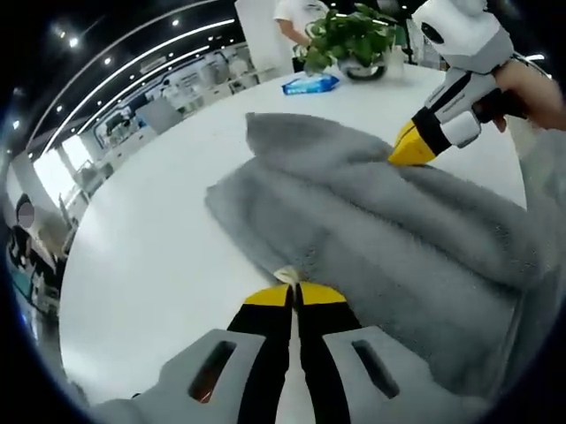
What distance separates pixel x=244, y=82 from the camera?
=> 3228 mm.
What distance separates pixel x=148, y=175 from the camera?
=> 379 mm.
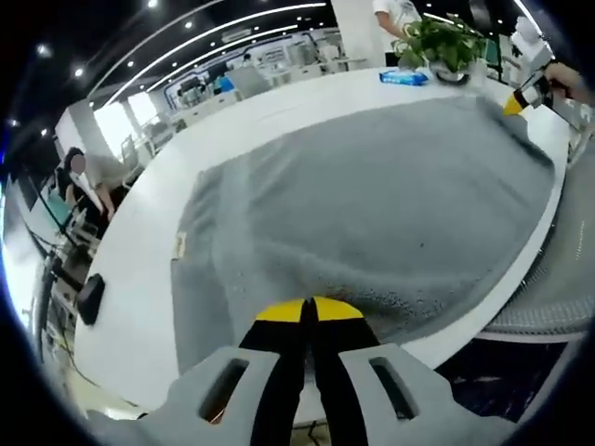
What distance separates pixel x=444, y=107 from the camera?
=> 303 mm.
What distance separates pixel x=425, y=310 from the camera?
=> 93 mm.
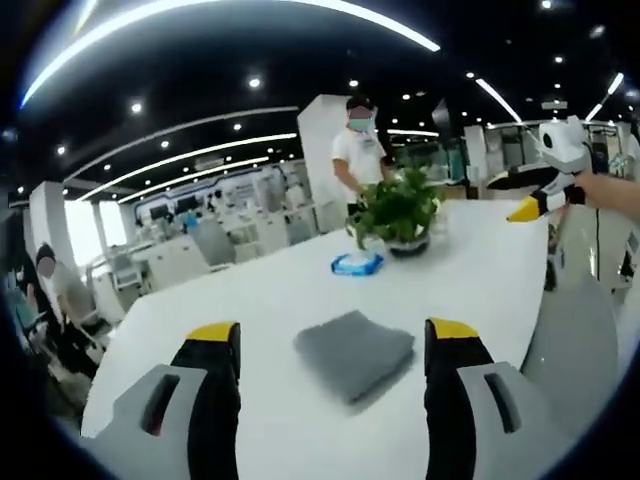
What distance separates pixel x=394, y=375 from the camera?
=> 292 mm.
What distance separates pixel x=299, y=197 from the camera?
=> 3554 mm.
